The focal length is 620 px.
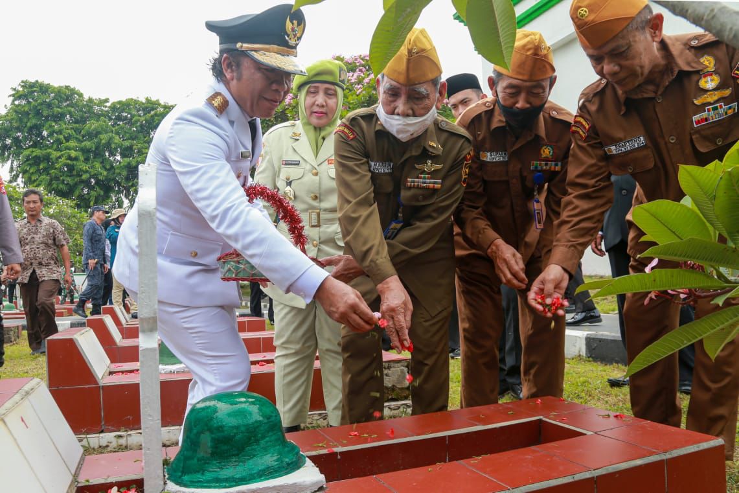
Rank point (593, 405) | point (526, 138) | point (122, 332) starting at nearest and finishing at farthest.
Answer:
point (526, 138) → point (593, 405) → point (122, 332)

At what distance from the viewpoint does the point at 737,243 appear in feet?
3.60

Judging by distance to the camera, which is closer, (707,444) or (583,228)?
(707,444)

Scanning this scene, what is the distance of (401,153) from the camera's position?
9.91 feet

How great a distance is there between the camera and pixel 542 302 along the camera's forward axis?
2723 millimetres

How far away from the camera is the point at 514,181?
10.6 feet

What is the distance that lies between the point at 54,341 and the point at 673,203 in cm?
352

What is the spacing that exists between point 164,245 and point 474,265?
5.56 ft

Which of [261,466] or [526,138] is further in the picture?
[526,138]

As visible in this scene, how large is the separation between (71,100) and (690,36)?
40.9 metres

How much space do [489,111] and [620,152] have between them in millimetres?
719

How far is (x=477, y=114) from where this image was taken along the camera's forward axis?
3.29 m

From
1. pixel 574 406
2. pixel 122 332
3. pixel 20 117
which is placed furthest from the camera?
pixel 20 117

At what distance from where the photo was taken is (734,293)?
3.60 ft

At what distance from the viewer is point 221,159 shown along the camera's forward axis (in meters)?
2.09

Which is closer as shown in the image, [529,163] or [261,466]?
[261,466]

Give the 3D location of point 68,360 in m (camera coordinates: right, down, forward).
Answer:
(-1.75, 0.66, 3.62)

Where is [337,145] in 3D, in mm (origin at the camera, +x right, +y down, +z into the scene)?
(-151, -482, 2967)

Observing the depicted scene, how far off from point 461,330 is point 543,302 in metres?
0.77

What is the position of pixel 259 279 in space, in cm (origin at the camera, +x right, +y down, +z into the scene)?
(-37, 11, 207)

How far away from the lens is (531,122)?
124 inches

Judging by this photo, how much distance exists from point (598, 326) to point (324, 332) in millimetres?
4075

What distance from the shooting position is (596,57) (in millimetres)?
2639
